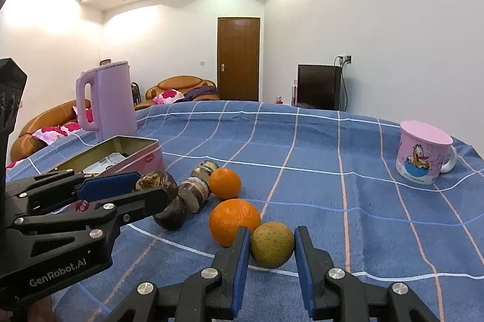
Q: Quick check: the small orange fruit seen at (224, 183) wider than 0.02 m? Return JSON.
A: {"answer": true}
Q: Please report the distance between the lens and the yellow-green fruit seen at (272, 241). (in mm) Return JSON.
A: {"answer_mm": 109}
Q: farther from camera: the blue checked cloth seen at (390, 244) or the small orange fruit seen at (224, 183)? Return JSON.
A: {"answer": "small orange fruit"}
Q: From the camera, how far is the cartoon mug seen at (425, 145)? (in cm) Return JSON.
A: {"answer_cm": 26.2}
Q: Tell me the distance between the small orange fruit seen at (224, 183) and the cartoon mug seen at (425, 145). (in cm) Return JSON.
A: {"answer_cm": 29.4}
